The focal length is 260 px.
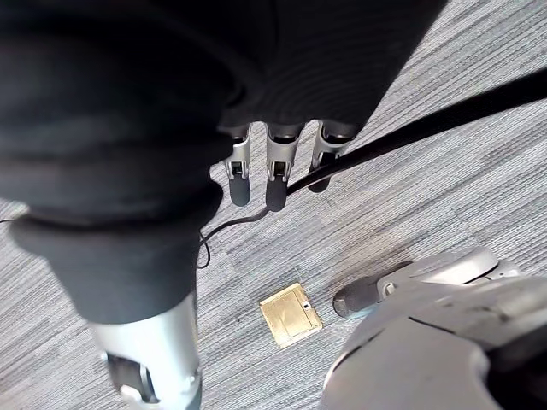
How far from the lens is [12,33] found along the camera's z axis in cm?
3.2

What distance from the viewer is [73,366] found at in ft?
2.330

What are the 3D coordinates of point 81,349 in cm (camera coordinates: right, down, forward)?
(-51.2, 37.0, 70.7)

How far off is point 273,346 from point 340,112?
0.607 metres

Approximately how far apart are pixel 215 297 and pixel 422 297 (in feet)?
1.751

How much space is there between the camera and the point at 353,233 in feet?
1.855

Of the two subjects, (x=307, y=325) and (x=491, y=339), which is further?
(x=307, y=325)

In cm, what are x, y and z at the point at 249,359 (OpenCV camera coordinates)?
(-4.1, 33.4, 60.0)

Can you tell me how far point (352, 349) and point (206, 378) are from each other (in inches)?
23.37

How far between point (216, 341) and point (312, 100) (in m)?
0.664

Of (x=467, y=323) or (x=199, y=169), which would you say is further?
(x=467, y=323)

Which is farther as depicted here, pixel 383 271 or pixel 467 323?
pixel 383 271

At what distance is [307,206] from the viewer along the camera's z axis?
595 mm

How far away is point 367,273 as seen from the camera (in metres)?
0.551

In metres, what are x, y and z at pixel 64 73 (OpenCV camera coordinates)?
(-0.028, -0.020, 0.035)

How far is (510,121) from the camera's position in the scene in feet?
1.711

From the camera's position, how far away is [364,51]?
0.058m

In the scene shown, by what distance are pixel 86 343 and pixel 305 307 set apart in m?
0.614

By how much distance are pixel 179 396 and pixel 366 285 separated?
0.522 meters

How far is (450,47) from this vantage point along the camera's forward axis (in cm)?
54.7

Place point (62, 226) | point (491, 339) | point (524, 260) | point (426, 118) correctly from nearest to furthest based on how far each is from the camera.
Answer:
1. point (62, 226)
2. point (426, 118)
3. point (491, 339)
4. point (524, 260)

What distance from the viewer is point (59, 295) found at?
29.52 inches

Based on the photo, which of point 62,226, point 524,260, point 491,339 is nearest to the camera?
point 62,226
